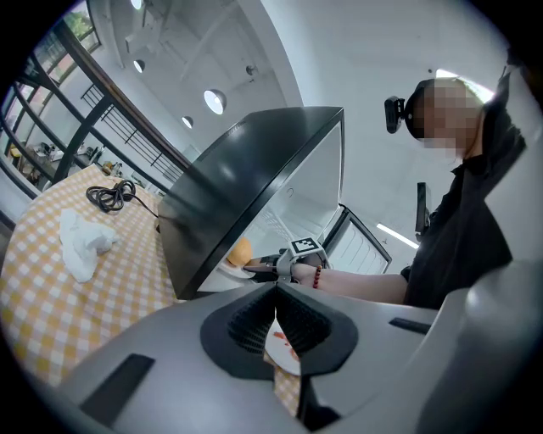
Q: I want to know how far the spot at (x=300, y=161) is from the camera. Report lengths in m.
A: 0.198 m from the camera.
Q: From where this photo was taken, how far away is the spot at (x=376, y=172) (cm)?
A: Roughly 252.9 cm from the viewpoint.
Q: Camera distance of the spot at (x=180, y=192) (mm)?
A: Close to 287 mm.
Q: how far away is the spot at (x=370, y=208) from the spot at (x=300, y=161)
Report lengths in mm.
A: About 4458 mm.
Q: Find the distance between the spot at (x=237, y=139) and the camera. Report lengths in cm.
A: Its depth is about 29.8 cm.
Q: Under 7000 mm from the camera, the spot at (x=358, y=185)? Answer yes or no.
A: Yes
